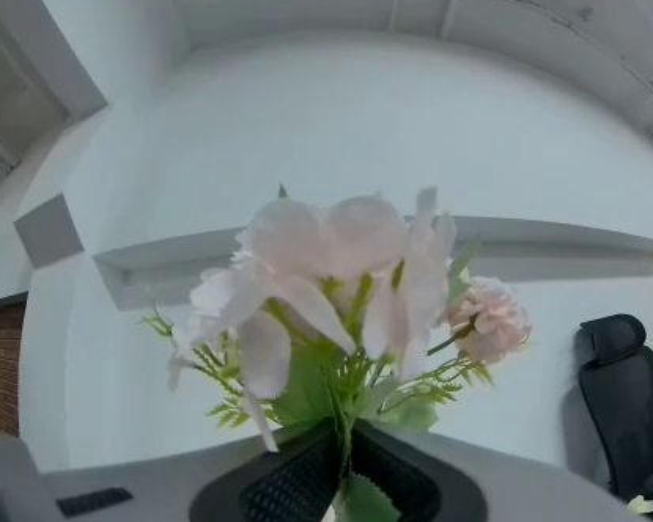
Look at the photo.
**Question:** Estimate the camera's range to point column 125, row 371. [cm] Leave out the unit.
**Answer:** 62.7

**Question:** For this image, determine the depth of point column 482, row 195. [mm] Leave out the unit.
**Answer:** 666

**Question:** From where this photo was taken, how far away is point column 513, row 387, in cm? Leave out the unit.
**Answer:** 55.2

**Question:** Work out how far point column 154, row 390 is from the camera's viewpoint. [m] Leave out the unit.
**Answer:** 0.598

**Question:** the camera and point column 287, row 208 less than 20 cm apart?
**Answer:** Yes

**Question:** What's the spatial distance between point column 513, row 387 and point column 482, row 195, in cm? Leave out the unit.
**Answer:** 62.4

